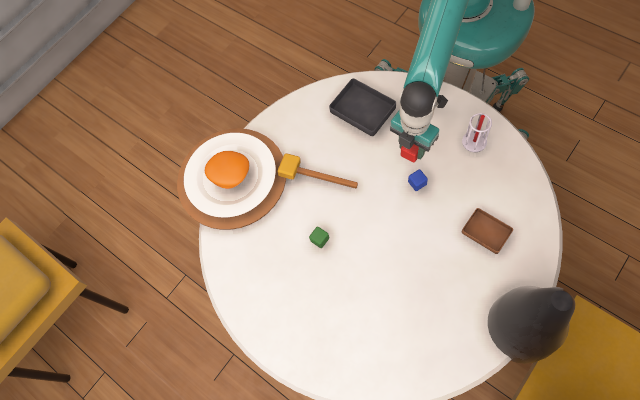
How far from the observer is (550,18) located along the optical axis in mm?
2641

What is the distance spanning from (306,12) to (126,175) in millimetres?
1314

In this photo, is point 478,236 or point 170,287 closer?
point 478,236

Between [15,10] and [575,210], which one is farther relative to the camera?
[15,10]

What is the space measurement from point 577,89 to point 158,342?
2.268m

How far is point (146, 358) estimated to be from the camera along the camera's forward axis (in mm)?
2183

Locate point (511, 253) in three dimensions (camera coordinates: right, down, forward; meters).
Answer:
(0.550, 0.154, 1.465)

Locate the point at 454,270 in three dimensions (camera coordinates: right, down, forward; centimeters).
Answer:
(38.6, 20.2, 146.4)

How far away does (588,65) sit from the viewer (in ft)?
8.224

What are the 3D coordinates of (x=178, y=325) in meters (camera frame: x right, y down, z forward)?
(-0.617, 0.547, 2.224)

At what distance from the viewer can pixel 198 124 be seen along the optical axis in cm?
262.6

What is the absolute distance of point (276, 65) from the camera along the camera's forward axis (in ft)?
8.919

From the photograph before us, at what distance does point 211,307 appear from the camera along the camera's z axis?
2239mm

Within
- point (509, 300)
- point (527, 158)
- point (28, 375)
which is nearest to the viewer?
point (509, 300)

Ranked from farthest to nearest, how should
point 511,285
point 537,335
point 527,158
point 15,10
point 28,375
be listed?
point 15,10 → point 28,375 → point 527,158 → point 511,285 → point 537,335

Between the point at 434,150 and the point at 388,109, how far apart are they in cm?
21.0

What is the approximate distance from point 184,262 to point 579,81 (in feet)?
6.798

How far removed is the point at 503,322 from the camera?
4.205ft

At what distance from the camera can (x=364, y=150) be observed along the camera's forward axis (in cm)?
164.9

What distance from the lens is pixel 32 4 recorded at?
8.260ft

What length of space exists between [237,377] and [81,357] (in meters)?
0.704

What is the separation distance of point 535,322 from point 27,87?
9.035 ft
